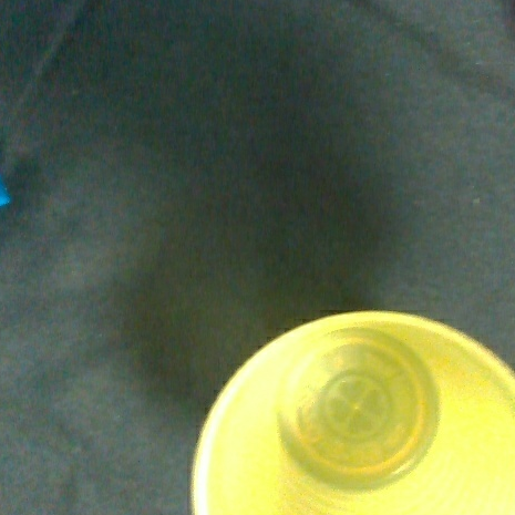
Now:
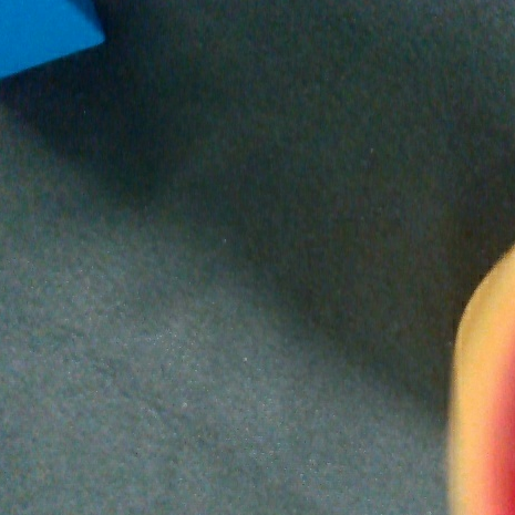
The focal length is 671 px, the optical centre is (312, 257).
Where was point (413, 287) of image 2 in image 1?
[230, 361]
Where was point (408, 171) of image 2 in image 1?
[224, 281]
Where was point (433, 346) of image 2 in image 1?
hidden
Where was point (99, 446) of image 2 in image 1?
[17, 480]
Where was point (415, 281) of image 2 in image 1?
[232, 357]
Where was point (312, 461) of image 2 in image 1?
[165, 484]
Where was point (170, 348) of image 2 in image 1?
[63, 410]
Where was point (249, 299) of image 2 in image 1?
[117, 374]
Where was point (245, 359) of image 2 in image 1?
[115, 415]
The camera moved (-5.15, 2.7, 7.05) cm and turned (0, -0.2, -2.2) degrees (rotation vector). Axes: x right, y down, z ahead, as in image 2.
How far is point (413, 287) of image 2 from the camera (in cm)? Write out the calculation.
Same point in image 1: (230, 361)
Lens distortion: small
Without the rotation = (230, 361) rotated by (0, 0.2, 2.2) degrees = (228, 358)
Shift in x = 228 - 413 = -185 px
Pixels from centre = 228 - 312 = -84 px
Depth = (focal length · move right - pixels from centre · move ahead) / shift = (671 · (-5.15) - (-84) · 7.05) / (-185) = (-3455.65 - (-592.2)) / (-185) = -2863.45 / (-185) = 15.5 cm
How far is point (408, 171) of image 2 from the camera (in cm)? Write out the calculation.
Same point in image 1: (224, 281)
Lens distortion: small
Without the rotation = (224, 281) rotated by (0, 0.2, 2.2) degrees = (226, 278)
Shift in x = 226 - 408 = -182 px
Pixels from centre = 226 - 312 = -86 px
Depth = (focal length · move right - pixels from centre · move ahead) / shift = (671 · (-5.15) - (-86) · 7.05) / (-182) = (-3455.65 - (-606.3)) / (-182) = -2849.35 / (-182) = 15.7 cm
